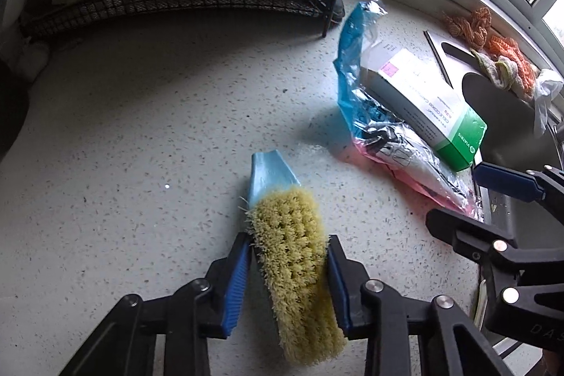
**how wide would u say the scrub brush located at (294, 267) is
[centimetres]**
around 2.8 cm

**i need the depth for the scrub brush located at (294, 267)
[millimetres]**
around 89 mm

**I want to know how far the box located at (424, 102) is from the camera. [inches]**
around 6.1 in

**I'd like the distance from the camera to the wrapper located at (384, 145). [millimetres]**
around 148 mm

